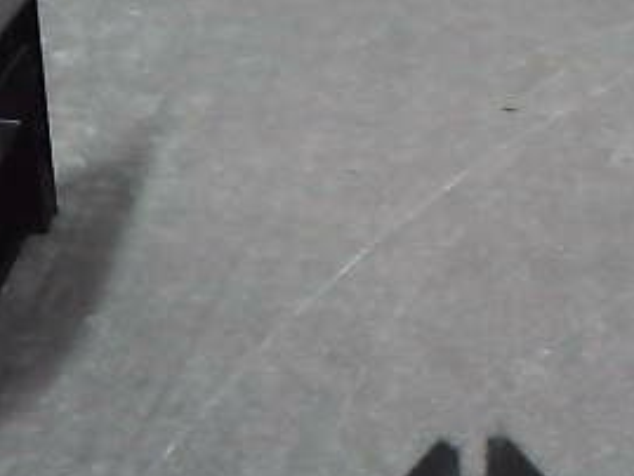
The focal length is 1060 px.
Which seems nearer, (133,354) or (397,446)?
(397,446)

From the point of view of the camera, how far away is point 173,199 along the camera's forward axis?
38.3 cm

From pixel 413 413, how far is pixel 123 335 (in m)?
0.09

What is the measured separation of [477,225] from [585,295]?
5.1 cm

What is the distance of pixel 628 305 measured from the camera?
348mm

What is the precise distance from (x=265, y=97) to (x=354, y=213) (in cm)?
9.0

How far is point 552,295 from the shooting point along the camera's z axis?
35.0 cm

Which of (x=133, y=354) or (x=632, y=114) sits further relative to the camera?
(x=632, y=114)

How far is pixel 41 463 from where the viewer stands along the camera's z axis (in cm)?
28.3

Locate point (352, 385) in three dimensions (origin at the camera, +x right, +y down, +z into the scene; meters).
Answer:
(0.010, 0.043, 0.310)

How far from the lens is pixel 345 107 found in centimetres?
44.9

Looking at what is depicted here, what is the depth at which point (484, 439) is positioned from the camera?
0.967 feet

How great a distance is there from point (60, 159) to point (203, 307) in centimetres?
10.0

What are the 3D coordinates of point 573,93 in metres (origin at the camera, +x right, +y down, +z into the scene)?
(0.117, -0.067, 0.476)

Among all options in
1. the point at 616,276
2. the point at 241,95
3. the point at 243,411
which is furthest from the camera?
the point at 241,95

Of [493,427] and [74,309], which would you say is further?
[74,309]

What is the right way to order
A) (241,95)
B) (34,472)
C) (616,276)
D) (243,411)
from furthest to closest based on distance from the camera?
(241,95), (616,276), (243,411), (34,472)

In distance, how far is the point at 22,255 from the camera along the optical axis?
353 mm

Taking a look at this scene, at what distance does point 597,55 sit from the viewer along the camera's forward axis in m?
0.51

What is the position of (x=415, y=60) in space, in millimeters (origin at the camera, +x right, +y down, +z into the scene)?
(46, -83, 491)

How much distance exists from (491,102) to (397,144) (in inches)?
2.47

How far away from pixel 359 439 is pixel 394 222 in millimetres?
108

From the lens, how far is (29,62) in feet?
1.08
